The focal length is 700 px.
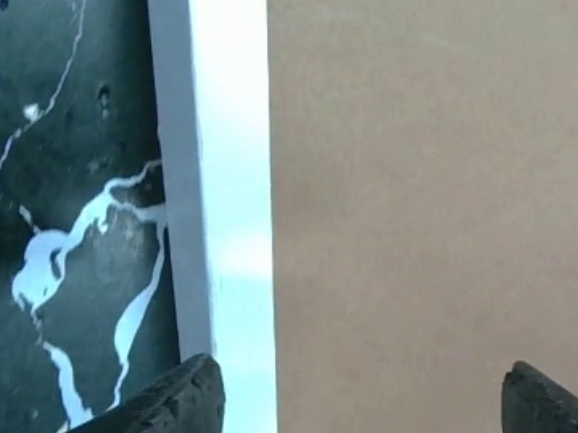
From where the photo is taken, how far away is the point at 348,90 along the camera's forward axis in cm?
18.2

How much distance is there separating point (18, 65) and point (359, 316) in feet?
0.36

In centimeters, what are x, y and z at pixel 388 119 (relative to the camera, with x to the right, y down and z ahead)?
(2.7, -2.6, 19.0)

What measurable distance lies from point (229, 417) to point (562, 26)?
15.3 cm

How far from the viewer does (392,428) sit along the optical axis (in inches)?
9.04

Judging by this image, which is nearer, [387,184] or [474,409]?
[387,184]

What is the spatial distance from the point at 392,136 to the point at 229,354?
0.241 ft

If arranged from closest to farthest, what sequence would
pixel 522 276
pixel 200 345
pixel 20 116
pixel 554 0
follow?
pixel 20 116, pixel 200 345, pixel 554 0, pixel 522 276

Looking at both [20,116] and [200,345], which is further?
[200,345]

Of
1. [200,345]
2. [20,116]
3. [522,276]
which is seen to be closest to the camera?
[20,116]

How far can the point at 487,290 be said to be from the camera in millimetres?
232

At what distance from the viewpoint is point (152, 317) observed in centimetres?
19.6

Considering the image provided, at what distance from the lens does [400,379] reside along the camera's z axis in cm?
22.4

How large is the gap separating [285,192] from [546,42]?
9.7 cm

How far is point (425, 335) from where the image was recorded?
22.3 centimetres

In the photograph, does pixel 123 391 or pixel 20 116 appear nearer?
pixel 20 116

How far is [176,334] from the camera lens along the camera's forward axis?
201 mm

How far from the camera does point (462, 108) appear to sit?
7.94 inches

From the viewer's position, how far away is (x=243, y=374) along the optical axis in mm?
187

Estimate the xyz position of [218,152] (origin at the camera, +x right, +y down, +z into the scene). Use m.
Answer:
(-0.016, -0.014, 0.163)

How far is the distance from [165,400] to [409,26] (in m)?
0.12

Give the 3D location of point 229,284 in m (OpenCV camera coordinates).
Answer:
(-0.014, 0.017, 0.177)

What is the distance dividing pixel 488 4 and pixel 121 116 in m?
0.10
